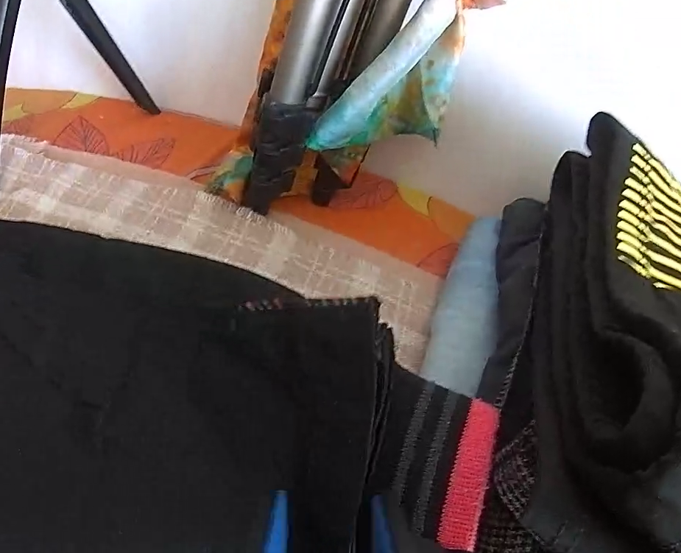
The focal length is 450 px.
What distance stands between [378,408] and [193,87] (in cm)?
28.2

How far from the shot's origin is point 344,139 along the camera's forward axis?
0.753ft

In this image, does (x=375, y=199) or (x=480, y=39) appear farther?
(x=375, y=199)

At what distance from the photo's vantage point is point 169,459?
13.8 centimetres

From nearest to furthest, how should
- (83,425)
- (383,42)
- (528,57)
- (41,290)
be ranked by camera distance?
(83,425) → (41,290) → (383,42) → (528,57)

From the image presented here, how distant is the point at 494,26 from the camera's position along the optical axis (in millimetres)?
224

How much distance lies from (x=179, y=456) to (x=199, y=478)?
0.011 metres

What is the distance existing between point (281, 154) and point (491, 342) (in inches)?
5.34

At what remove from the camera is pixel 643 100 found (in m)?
0.215

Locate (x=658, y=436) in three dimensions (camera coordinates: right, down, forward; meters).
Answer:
(0.066, 0.028, 0.072)

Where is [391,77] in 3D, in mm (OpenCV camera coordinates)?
(24, -95, 200)

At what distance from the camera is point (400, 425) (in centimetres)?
12.4

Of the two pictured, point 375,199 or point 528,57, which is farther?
point 375,199

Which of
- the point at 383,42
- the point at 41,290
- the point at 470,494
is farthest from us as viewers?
the point at 383,42

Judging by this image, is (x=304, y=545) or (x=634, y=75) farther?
(x=634, y=75)

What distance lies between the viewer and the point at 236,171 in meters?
0.240

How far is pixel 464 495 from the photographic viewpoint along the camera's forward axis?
109 mm

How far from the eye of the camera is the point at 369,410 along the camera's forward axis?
0.413 feet

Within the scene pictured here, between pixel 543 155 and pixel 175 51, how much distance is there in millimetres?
259

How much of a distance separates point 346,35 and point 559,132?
145 millimetres

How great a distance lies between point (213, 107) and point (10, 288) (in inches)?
7.95

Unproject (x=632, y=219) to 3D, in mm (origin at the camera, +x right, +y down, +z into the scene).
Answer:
(111, -28, 148)

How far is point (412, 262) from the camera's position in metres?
0.266
